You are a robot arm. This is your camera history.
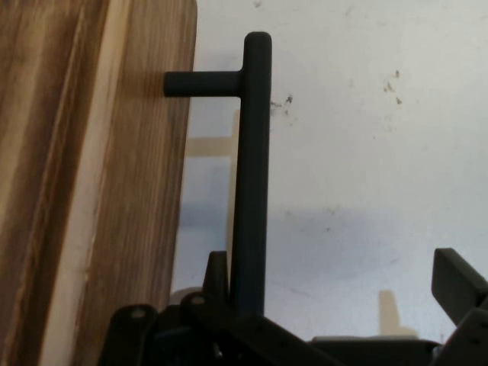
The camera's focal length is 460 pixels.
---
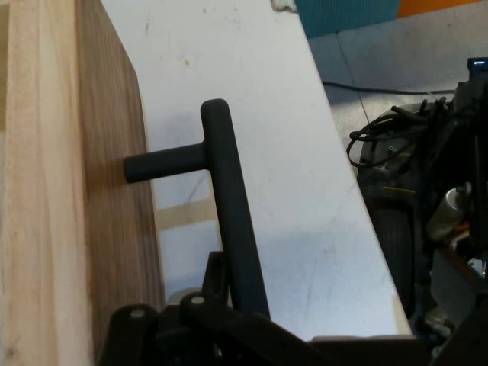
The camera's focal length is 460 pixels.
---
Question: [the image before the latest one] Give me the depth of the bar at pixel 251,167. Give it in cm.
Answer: 20.8 centimetres

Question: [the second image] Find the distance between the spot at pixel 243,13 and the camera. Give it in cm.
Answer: 33.8 centimetres

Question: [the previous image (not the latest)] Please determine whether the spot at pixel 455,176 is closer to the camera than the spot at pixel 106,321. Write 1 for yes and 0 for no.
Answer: 0

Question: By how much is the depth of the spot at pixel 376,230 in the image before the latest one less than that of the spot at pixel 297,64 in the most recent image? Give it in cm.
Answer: 5.3 centimetres

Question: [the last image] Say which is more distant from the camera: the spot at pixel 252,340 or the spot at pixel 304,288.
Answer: The spot at pixel 304,288

